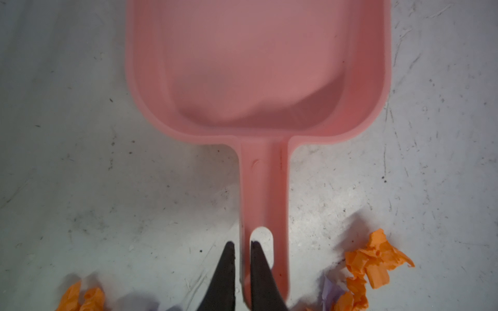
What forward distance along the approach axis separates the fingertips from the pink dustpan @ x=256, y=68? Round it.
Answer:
Approximately 3in.
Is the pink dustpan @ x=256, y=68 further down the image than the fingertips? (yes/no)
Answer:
No.
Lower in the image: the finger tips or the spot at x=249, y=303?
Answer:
The spot at x=249, y=303.
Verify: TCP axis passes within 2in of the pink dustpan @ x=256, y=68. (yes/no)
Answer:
No
